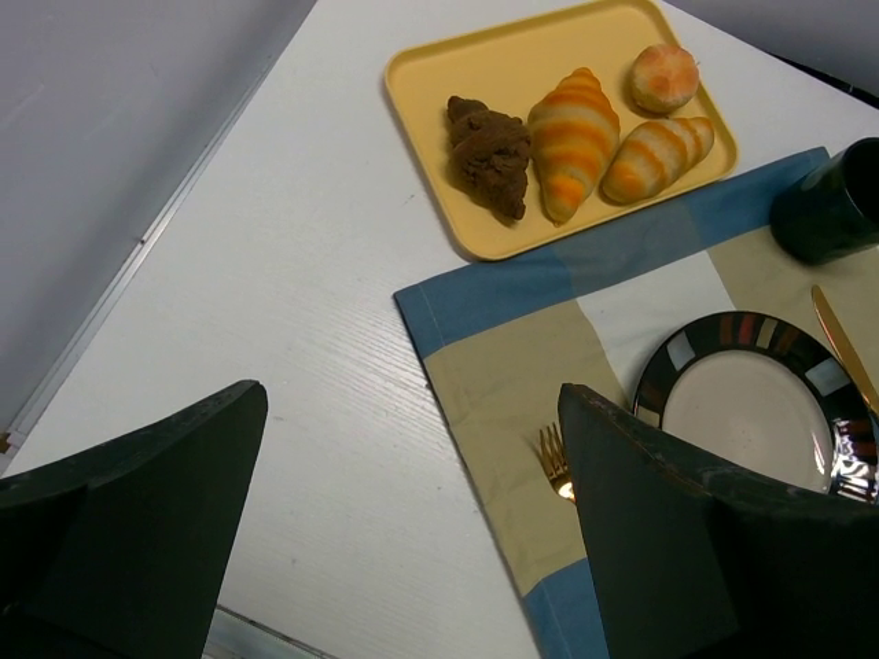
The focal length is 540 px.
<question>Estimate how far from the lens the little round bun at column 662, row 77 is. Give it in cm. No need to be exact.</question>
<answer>51</answer>
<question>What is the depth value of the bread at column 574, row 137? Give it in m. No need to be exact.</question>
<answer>0.47</answer>
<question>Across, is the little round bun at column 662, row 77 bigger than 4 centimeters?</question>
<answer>yes</answer>
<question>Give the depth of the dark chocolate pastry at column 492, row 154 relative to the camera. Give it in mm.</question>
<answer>452</answer>
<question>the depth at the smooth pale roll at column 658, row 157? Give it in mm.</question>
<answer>484</answer>
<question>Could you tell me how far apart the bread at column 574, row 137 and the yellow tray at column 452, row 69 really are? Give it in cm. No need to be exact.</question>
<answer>14</answer>
